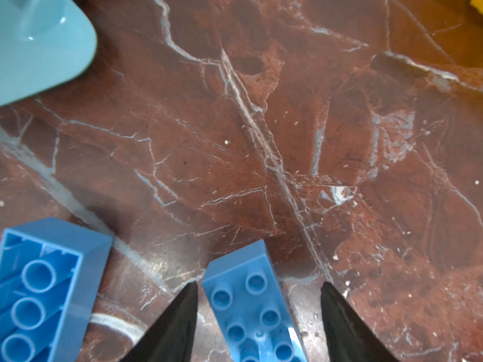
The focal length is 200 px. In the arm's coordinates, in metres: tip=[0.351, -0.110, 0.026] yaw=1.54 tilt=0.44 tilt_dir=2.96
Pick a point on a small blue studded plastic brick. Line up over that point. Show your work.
Small blue studded plastic brick: at (252, 312)
Where the gripper would land: (258, 294)
Gap right in the image ~ -0.003 m
Gap up in the image ~ -0.006 m
Image right, in the arm's axes = (cos(yaw), sin(yaw)) = (cos(1.54), sin(1.54)) = (0.031, 1.000)
Image up, in the arm's axes = (-sin(yaw), cos(yaw)) = (-1.000, 0.031)
Move = gap right * image right + gap up * image up = -0.003 * (0.031, 1.000) + (-0.006) * (-1.000, 0.031) = (0.006, -0.003) m
New position = tip + move = (0.351, -0.110) + (0.006, -0.003) = (0.357, -0.113) m
Distance to move = sqrt(0.006**2 + (-0.003)**2) = 0.007 m
Already lined up (within 0.02 m)? 0.007 < 0.02, so yes
